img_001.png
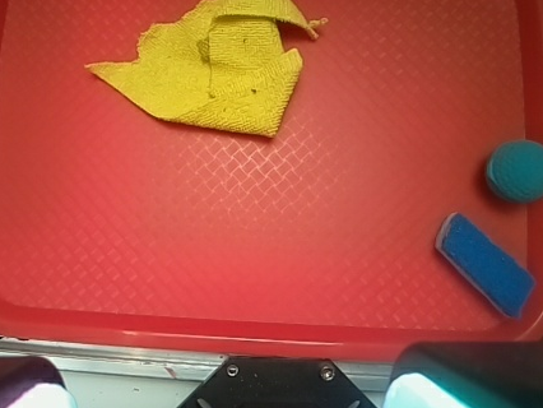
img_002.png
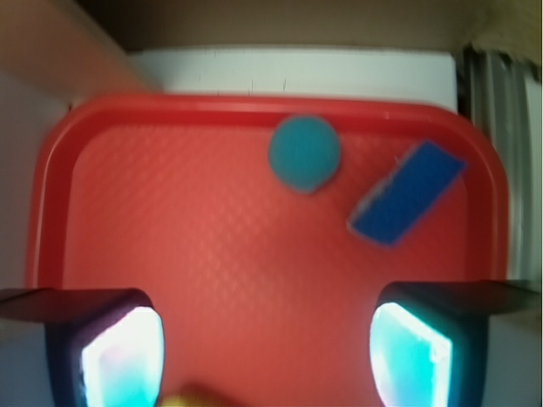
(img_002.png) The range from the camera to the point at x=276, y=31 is 18 cm.
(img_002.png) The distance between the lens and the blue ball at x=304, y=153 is 15 cm.
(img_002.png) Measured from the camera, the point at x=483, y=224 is 16 cm away.
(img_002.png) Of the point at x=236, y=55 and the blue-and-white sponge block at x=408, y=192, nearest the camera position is the blue-and-white sponge block at x=408, y=192.
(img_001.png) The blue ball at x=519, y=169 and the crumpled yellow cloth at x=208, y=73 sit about 21 cm from each other.
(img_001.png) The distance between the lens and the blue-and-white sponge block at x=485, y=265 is 28 cm.
